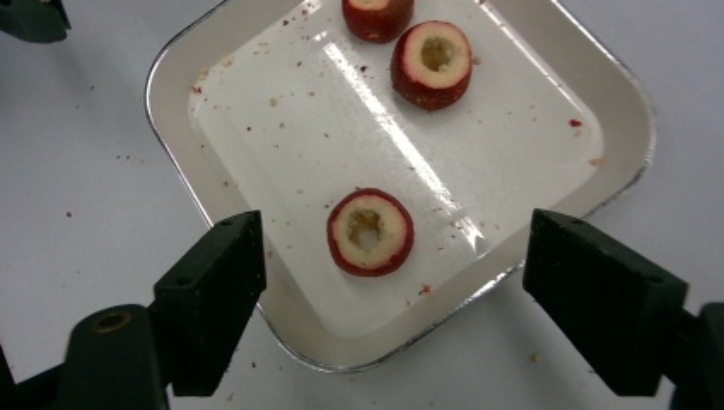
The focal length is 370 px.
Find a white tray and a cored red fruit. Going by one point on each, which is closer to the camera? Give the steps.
White tray: at (286, 123), depth: about 15.6 cm
Cored red fruit: at (371, 229), depth: about 12.8 cm
Compare the depths: 12.8 < 15.6
Closer: cored red fruit
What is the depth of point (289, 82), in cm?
15.9
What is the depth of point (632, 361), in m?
0.06
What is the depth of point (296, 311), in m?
0.14
